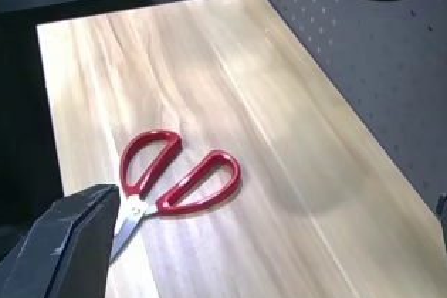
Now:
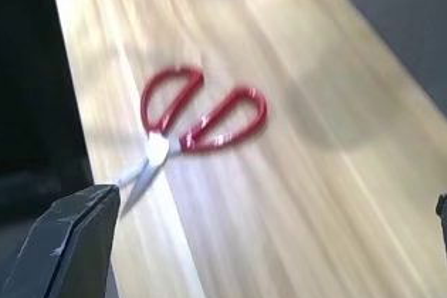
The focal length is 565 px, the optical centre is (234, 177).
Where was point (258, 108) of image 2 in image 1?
[232, 171]
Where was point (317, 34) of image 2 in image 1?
[290, 101]
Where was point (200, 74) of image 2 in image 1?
[178, 138]
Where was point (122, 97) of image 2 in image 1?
[103, 159]
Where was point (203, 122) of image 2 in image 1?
[179, 185]
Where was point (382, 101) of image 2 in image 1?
[350, 166]
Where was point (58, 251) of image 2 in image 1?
on the gripper
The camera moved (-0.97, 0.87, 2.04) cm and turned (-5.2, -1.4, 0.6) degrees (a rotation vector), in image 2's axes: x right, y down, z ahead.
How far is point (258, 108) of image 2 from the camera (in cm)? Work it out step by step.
In image 1: (232, 171)
Lens distortion: small
Corrected for the turn = (232, 171) rotated by (5.2, 1.4, -0.6) degrees = (246, 119)
Disparity in x = 246 - 258 = -12 px
Pixels from centre = 246 - 234 = 12 px
Depth = (focal length · move right - pixels from centre · move ahead) / disparity = (565 · (-0.97) - 12 · 2.04) / (-12) = (-548.05 - 24.48) / (-12) = -572.53 / (-12) = 47.7 cm
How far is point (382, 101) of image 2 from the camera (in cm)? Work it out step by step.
In image 1: (350, 166)
Lens distortion: small
Corrected for the turn = (350, 166) rotated by (5.2, 1.4, -0.6) degrees = (365, 113)
Disparity in x = 365 - 382 = -17 px
Pixels from centre = 365 - 234 = 131 px
Depth = (focal length · move right - pixels from centre · move ahead) / disparity = (565 · (-0.97) - 131 · 2.04) / (-17) = (-548.05 - 267.24) / (-17) = -815.29 / (-17) = 48.0 cm
